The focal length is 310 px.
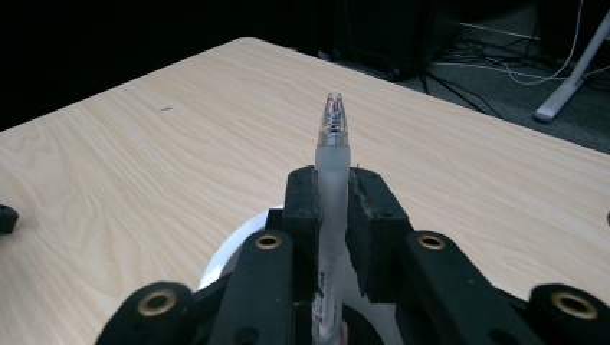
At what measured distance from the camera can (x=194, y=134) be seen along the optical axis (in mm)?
336

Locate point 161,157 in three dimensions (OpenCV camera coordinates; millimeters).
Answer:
(-142, -15, 310)

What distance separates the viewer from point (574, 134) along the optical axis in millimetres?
1264

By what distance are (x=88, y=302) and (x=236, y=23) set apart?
3.920ft

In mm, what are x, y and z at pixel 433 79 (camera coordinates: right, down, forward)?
(683, -489, 1647)

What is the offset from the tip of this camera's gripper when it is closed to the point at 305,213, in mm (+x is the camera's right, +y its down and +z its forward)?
(-9, 3, -36)

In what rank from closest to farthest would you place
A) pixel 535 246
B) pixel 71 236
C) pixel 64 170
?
pixel 535 246, pixel 71 236, pixel 64 170

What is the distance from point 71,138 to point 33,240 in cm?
14.0

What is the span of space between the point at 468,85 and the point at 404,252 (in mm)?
1782

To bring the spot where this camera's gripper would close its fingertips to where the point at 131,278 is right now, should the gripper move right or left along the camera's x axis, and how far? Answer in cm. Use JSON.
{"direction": "left", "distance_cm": 12.9}

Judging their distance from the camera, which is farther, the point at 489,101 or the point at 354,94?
the point at 489,101

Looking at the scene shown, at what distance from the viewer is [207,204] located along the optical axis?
0.860ft

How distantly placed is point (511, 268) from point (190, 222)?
0.235 metres

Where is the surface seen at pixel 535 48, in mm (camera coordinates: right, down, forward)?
(1299, -697, 1741)

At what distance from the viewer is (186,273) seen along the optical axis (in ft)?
0.709

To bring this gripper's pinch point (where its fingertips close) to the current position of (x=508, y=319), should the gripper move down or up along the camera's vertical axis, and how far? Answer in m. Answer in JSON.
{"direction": "down", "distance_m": 0.016}

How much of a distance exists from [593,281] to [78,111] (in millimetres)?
520

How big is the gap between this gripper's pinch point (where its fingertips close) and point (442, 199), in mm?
178

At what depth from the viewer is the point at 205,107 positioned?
1.232 ft

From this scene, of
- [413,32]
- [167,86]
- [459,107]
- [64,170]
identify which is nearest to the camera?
[64,170]

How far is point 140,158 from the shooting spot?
0.310 metres

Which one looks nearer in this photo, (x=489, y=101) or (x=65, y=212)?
(x=65, y=212)

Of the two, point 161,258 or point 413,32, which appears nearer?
point 161,258

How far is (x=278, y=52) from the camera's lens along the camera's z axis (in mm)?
485

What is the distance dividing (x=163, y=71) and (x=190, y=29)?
0.674m

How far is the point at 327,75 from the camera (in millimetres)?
423

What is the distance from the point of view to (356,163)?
0.292 metres
